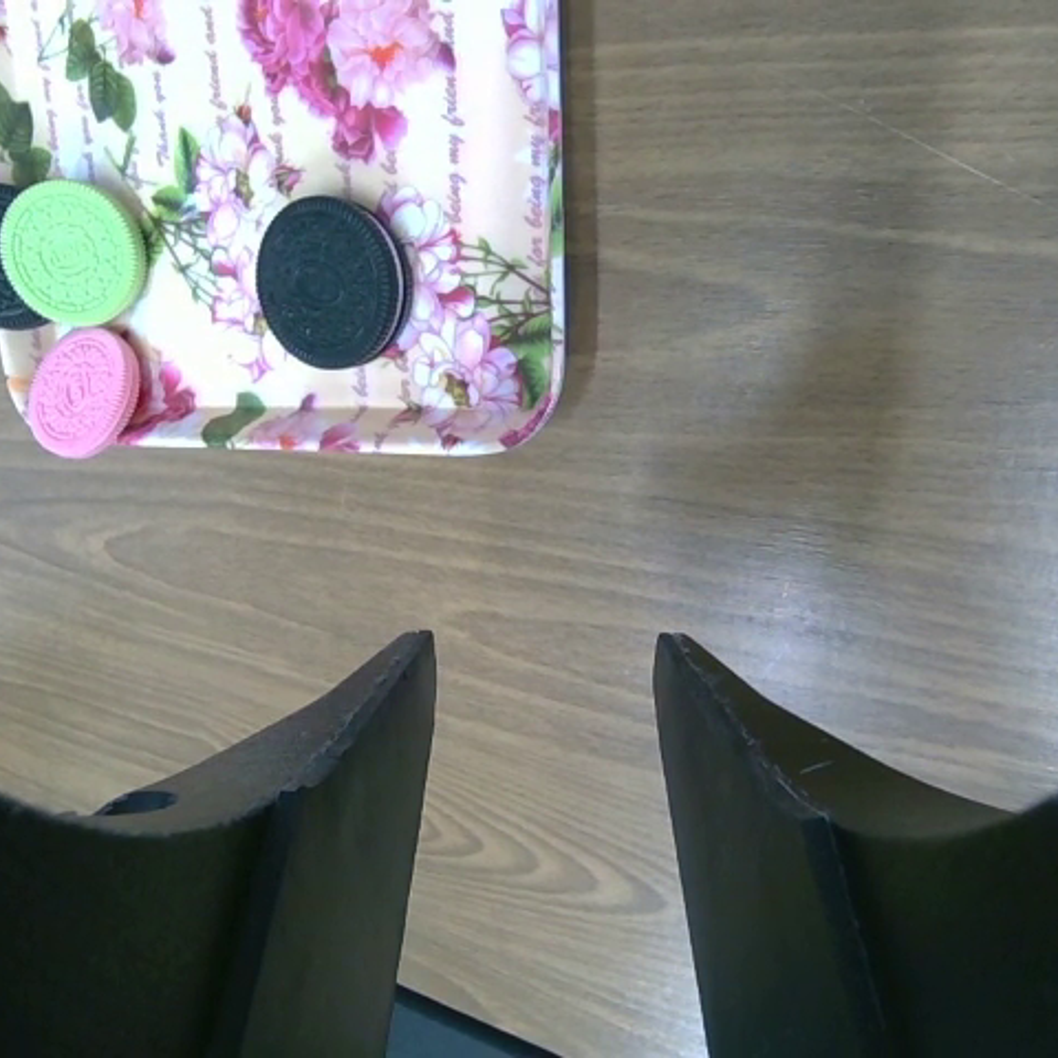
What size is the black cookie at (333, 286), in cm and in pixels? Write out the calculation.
Actual span ≈ 4.5 cm
Opposite edges: (333, 197), (333, 369)
Span in pixels = 369 − 197 = 172 px
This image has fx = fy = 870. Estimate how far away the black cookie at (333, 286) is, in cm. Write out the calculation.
Distance from the camera = focal length × actual span ÷ span in pixels = 870 × 4.5 ÷ 172 = 22.8 cm
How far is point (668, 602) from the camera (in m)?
0.231
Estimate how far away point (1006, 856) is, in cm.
4.2
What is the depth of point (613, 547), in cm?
23.3
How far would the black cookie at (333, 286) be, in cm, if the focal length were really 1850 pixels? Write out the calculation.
Distance from the camera = focal length × actual span ÷ span in pixels = 1850 × 4.5 ÷ 172 = 48.4 cm
